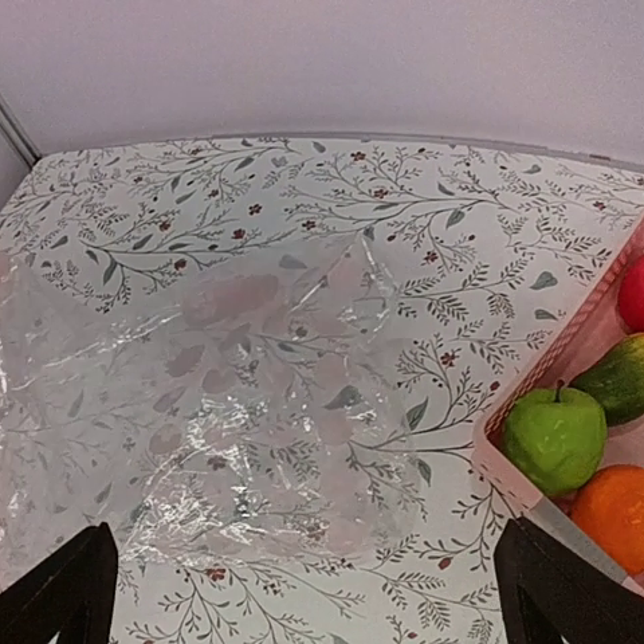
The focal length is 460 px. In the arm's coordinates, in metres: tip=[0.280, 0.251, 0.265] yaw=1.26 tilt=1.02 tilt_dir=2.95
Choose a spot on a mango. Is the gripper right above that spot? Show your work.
Mango: at (632, 377)
Spot straight below the gripper: (373, 568)
Offset right in the image ≈ 0.217 m
Offset up in the image ≈ 0.104 m
Image right, in the arm's axes = (cos(yaw), sin(yaw)) = (cos(1.26), sin(1.26)) = (0.306, 0.952)
Image up, in the arm's axes = (-sin(yaw), cos(yaw)) = (-0.952, 0.306)
Move = offset right * image right + offset up * image up = 0.217 * (0.306, 0.952) + 0.104 * (-0.952, 0.306) = (-0.033, 0.238) m
Target = tip + move = (0.280, 0.251) + (-0.033, 0.238) = (0.247, 0.489) m
Length of the move = sqrt((-0.033)^2 + 0.238^2) = 0.240 m
Lined up (within 0.02 m)? 0.240 >= 0.02, so no
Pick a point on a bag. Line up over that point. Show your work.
Bag: at (192, 389)
Spot straight below the gripper: (373, 568)
Offset right in the image ≈ -0.154 m
Offset up in the image ≈ 0.165 m
Image right, in the arm's axes = (cos(yaw), sin(yaw)) = (cos(1.26), sin(1.26)) = (0.306, 0.952)
Image up, in the arm's axes = (-sin(yaw), cos(yaw)) = (-0.952, 0.306)
Move = offset right * image right + offset up * image up = -0.154 * (0.306, 0.952) + 0.165 * (-0.952, 0.306) = (-0.204, -0.096) m
Target = tip + move = (0.280, 0.251) + (-0.204, -0.096) = (0.076, 0.155) m
Length of the move = sqrt((-0.204)^2 + (-0.096)^2) = 0.225 m
Lined up already (within 0.02 m)? 0.225 >= 0.02, so no
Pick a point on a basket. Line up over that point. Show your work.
Basket: at (499, 463)
Spot straight below the gripper: (373, 568)
Offset right in the image ≈ 0.087 m
Offset up in the image ≈ 0.052 m
Image right, in the arm's axes = (cos(yaw), sin(yaw)) = (cos(1.26), sin(1.26)) = (0.306, 0.952)
Image up, in the arm's axes = (-sin(yaw), cos(yaw)) = (-0.952, 0.306)
Move = offset right * image right + offset up * image up = 0.087 * (0.306, 0.952) + 0.052 * (-0.952, 0.306) = (-0.023, 0.099) m
Target = tip + move = (0.280, 0.251) + (-0.023, 0.099) = (0.257, 0.350) m
Length of the move = sqrt((-0.023)^2 + 0.099^2) = 0.102 m
Lined up already (within 0.02 m)? 0.102 >= 0.02, so no
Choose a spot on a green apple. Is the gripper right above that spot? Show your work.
Green apple: at (556, 438)
Spot straight below the gripper: (373, 568)
Offset right in the image ≈ 0.131 m
Offset up in the image ≈ 0.064 m
Image right, in the arm's axes = (cos(yaw), sin(yaw)) = (cos(1.26), sin(1.26)) = (0.306, 0.952)
Image up, in the arm's axes = (-sin(yaw), cos(yaw)) = (-0.952, 0.306)
Move = offset right * image right + offset up * image up = 0.131 * (0.306, 0.952) + 0.064 * (-0.952, 0.306) = (-0.021, 0.144) m
Target = tip + move = (0.280, 0.251) + (-0.021, 0.144) = (0.259, 0.395) m
Length of the move = sqrt((-0.021)^2 + 0.144^2) = 0.146 m
Lined up (within 0.02 m)? 0.146 >= 0.02, so no
